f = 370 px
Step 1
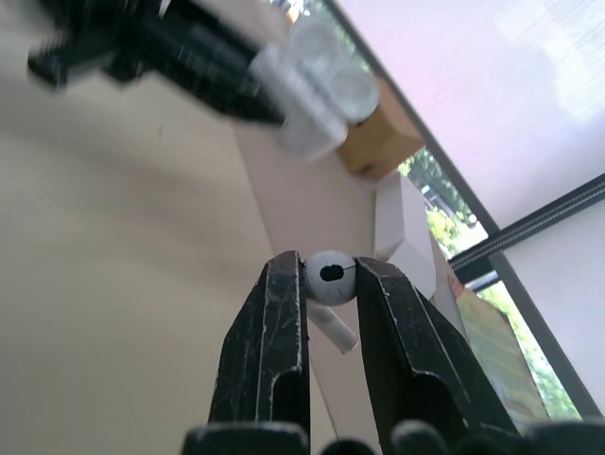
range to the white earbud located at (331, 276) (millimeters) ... 94
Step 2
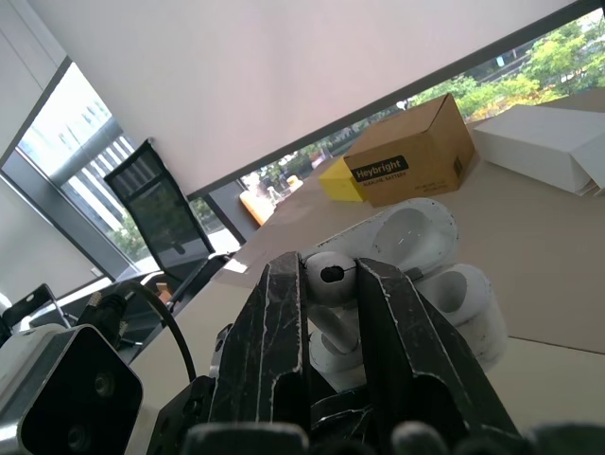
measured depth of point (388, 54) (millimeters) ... 778
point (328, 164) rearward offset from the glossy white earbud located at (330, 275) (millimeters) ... 711
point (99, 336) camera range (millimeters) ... 125
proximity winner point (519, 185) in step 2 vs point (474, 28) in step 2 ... point (519, 185) in step 2
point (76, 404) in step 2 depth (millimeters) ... 108
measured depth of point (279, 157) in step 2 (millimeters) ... 1080
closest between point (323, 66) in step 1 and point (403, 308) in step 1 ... point (403, 308) in step 1
